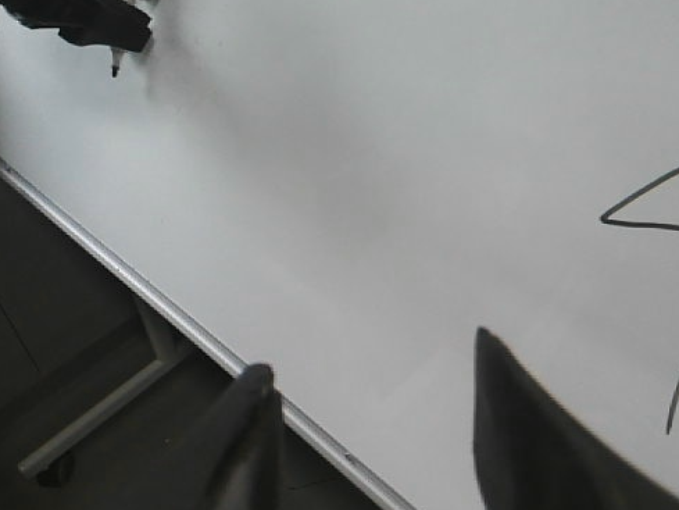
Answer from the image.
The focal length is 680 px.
nearer the camera, the surface at 338,97 or the surface at 588,46 ... surface at 588,46
the surface at 447,325–the surface at 338,97 distance (mm) ... 170
the surface at 338,171 depth (mm) ... 471
less depth (the surface at 114,132 vs the surface at 447,325) ... surface at 447,325
the surface at 154,99 z-depth (mm) ... 581
Distance (the surface at 588,46, the surface at 338,171) (mm) ... 183
depth at the surface at 170,385 (mm) ... 1373
